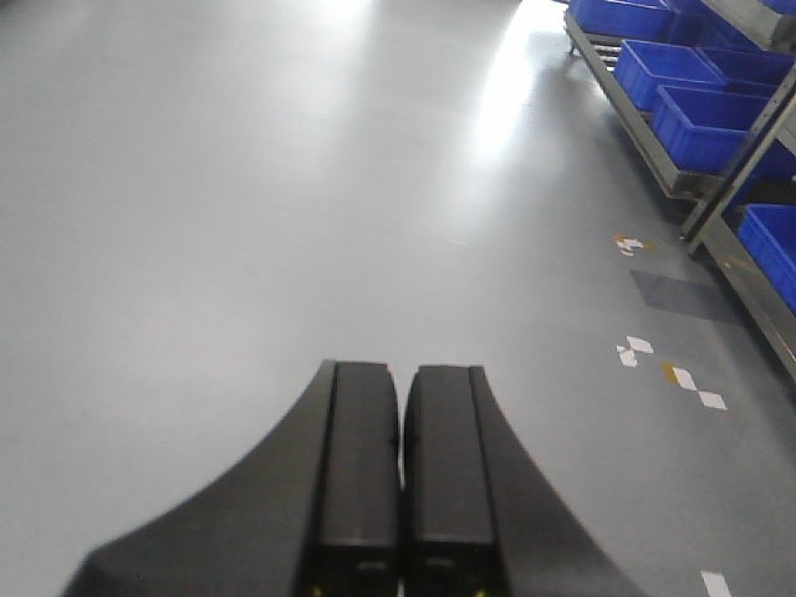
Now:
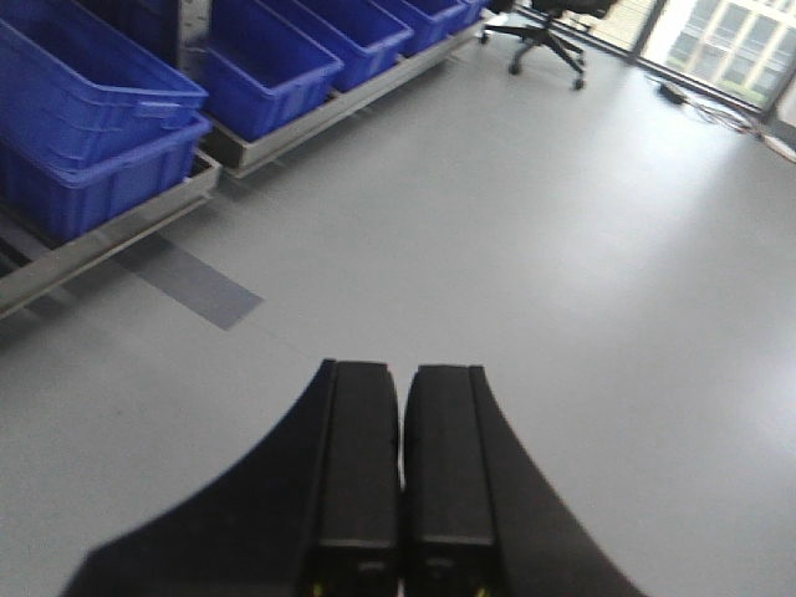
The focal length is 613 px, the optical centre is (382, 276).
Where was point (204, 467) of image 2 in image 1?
[204, 461]
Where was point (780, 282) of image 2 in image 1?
hidden
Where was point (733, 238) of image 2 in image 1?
hidden
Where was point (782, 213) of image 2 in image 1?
hidden
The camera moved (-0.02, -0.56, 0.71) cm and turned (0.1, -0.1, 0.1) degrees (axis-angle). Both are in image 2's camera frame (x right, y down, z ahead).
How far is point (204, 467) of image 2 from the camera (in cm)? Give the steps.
Match in image 1: (204, 461)
Lens distortion: small
Without the rotation = (204, 461) rotated by (-0.1, 0.1, -0.1) degrees = (205, 462)
Disparity in y = 462 - 467 = -5 px, too small to triangulate
Depth by eye ≈ 118.4 cm
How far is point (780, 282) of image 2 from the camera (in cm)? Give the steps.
Match in image 1: hidden, so can't triangulate
Depth by eye ≈ 229.7 cm
